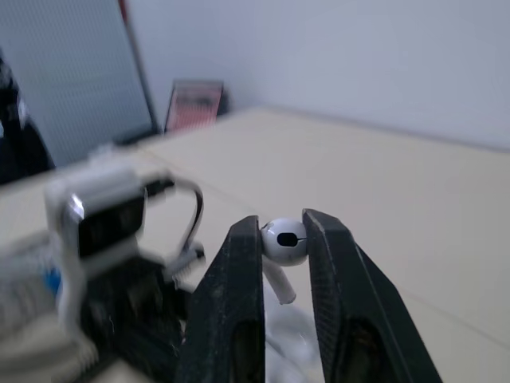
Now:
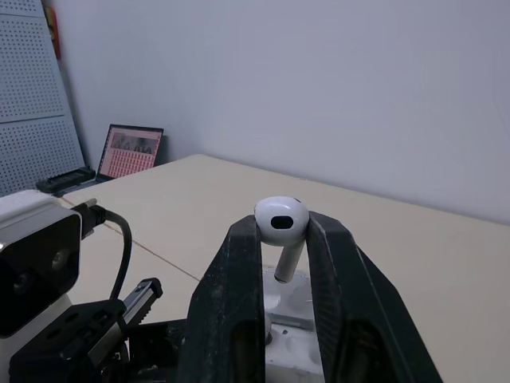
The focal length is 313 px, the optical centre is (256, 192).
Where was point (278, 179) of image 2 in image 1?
[341, 123]
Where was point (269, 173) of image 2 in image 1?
[332, 118]
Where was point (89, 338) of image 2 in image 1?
moved
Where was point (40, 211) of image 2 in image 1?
moved
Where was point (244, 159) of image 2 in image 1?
[305, 105]
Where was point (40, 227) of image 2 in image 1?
moved
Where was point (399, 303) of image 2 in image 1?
on the gripper
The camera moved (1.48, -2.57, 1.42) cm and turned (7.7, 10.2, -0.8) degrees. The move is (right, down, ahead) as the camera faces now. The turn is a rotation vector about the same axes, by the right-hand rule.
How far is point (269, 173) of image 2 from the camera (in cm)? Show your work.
In image 1: (332, 118)
Lens distortion: small
Without the rotation = (332, 118) rotated by (-7.7, -10.2, 0.8) degrees = (274, 163)
Disparity in y = 163 - 173 = -10 px
Pixels from centre = 163 - 192 = -29 px
Depth = (focal length * move down - pixels from centre * move ahead) / disparity = (313 * (-2.57) - (-29) * 1.42) / (-10) = (-804.41 - (-41.18)) / (-10) = -763.23 / (-10) = 76.3 cm
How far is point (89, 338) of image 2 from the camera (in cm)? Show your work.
In image 1: it moved, so can't triangulate
Depth ~ 12.8 cm
